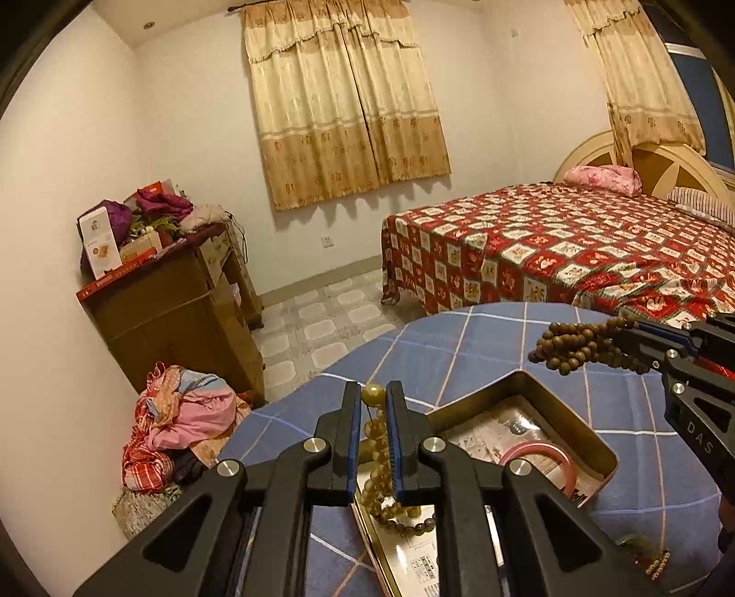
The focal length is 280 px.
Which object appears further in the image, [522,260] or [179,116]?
[179,116]

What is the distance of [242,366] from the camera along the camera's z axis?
1.08 m

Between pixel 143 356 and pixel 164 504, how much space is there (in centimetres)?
61.3

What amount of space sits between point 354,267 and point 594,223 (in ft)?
6.12

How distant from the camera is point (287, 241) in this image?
207.9 cm

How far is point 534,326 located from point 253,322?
185.6cm

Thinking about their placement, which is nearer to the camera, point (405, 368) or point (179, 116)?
point (405, 368)

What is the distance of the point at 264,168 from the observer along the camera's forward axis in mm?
1770

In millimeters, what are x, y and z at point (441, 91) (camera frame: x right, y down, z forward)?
(631, -2000, 1867)

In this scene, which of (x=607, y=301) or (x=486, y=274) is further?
(x=486, y=274)

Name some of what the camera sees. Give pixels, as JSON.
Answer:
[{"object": "pink bangle", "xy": [542, 459]}]

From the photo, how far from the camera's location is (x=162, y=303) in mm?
856

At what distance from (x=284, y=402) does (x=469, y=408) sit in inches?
9.18

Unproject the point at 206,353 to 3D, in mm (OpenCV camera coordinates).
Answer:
(-662, 152, 1001)

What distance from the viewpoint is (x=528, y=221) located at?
0.87 m

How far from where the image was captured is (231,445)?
306mm

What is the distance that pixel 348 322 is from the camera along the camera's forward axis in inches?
68.10

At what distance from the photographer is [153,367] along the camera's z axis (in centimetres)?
92.8
